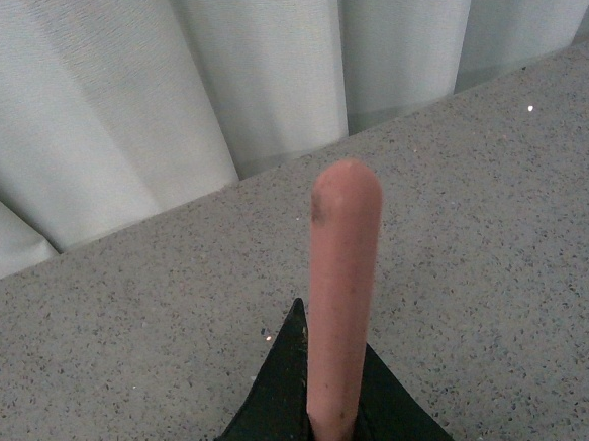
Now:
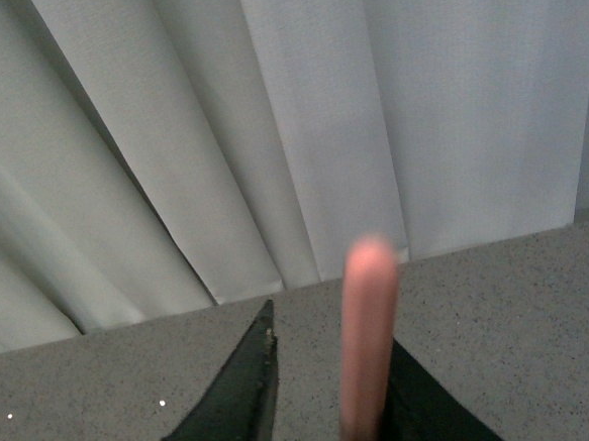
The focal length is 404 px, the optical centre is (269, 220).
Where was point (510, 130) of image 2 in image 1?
[66, 85]
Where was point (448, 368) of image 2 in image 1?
[45, 409]
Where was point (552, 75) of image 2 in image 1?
[71, 2]
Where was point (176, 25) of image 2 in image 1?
out of view
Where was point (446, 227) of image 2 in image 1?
[83, 209]
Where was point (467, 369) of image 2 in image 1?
[65, 407]
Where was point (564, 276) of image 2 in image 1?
[200, 256]
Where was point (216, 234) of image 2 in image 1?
out of view
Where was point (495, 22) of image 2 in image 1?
out of view
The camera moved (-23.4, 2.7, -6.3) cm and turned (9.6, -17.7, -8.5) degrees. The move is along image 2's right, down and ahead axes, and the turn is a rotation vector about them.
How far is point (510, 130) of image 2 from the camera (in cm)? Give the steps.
Same point in image 1: (66, 85)
Lens distortion: small
Corrected for the turn = (66, 85) rotated by (-9.6, 17.7, 8.5) degrees = (224, 149)
Shift in x = 224 - 510 = -286 px
Pixels from centre = 224 - 269 = -45 px
Depth = (focal length * move right - pixels from centre * move ahead) / shift = (404 * (-23.4) - (-45) * (-6.3)) / (-286) = (-9453.6 - 283.5) / (-286) = -9737.1 / (-286) = 34.0 cm
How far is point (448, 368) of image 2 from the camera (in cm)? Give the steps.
Same point in image 1: (45, 409)
Lens distortion: small
Corrected for the turn = (45, 409) rotated by (-9.6, 17.7, 8.5) degrees = (148, 442)
Shift in x = 148 - 448 = -300 px
Pixels from centre = 148 - 269 = -121 px
Depth = (focal length * move right - pixels from centre * move ahead) / shift = (404 * (-23.4) - (-121) * (-6.3)) / (-300) = (-9453.6 - 762.3) / (-300) = -10215.9 / (-300) = 34.1 cm
